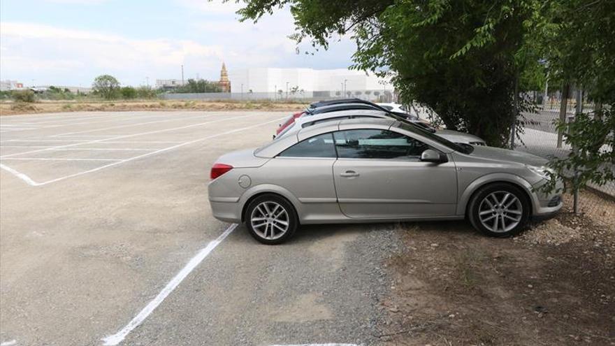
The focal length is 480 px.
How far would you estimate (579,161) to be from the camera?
10.3ft

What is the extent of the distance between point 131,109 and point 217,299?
5950 centimetres

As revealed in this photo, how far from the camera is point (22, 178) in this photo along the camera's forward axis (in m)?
11.6

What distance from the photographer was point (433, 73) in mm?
9812

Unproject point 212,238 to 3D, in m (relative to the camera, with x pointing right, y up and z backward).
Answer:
(-1.27, -0.88, -6.45)

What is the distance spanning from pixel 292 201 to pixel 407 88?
620cm

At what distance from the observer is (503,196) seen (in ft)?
18.5

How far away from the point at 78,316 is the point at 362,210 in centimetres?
325

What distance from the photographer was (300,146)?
6.01 meters

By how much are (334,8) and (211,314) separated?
6814 mm

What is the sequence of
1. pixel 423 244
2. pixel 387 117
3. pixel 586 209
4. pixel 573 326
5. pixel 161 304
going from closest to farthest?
pixel 573 326 < pixel 161 304 < pixel 423 244 < pixel 586 209 < pixel 387 117

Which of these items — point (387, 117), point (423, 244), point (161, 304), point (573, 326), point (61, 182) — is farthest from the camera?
point (61, 182)

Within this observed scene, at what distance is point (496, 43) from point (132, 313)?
17.6ft

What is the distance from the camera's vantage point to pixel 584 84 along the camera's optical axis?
3.24 metres

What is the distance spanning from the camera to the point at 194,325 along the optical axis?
404cm

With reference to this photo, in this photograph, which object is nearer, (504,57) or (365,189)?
(365,189)

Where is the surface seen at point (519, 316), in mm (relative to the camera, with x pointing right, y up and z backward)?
(1681, -1135, -3812)

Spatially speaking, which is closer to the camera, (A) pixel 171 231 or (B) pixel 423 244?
(B) pixel 423 244

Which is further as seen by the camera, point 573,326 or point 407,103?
point 407,103

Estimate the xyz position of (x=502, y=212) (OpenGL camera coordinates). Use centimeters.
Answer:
(229, -47, -564)

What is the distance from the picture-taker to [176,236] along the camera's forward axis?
21.7 feet

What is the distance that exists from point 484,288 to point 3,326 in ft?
14.1

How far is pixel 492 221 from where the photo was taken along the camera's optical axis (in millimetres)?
5676
